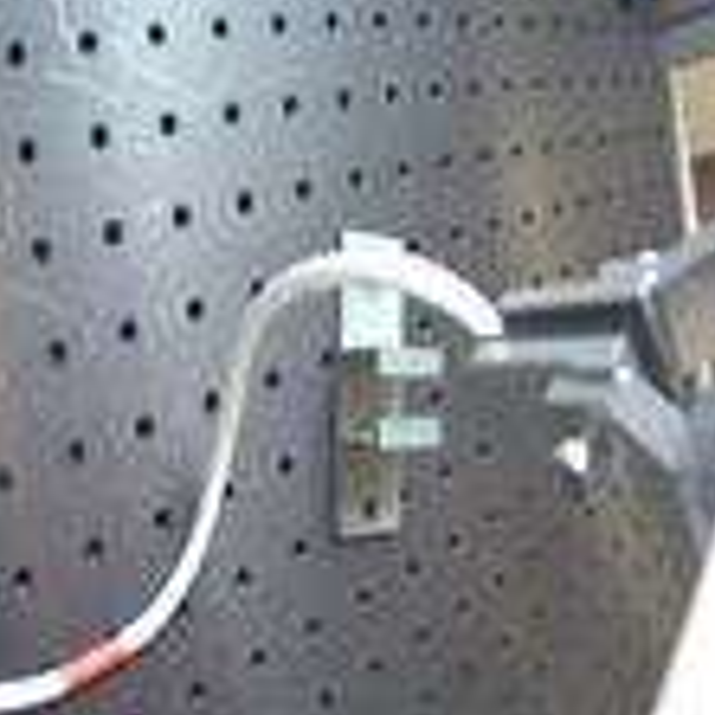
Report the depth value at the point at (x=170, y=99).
About 21.8 cm
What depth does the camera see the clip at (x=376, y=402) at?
About 25.9 cm
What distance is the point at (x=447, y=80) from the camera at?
About 29.0 cm
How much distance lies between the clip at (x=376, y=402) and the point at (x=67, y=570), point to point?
About 12.2 cm
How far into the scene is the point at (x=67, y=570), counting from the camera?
About 19.8 cm
